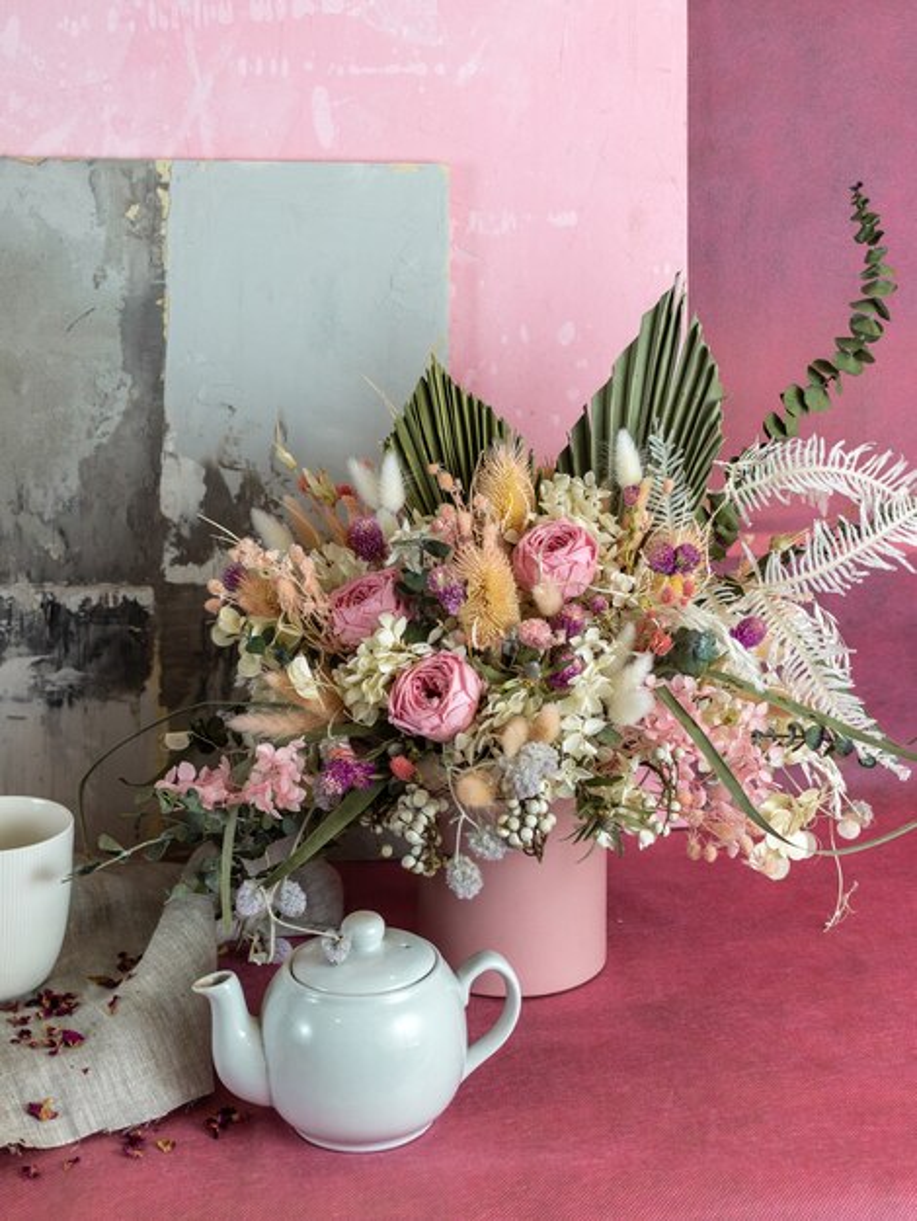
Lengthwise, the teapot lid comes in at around 0.3 ft.
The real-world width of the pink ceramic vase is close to 0.4 ft.
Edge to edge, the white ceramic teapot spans 0.6 ft.
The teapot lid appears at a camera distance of 3.9 ft.
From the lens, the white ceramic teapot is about 3.8 ft away.
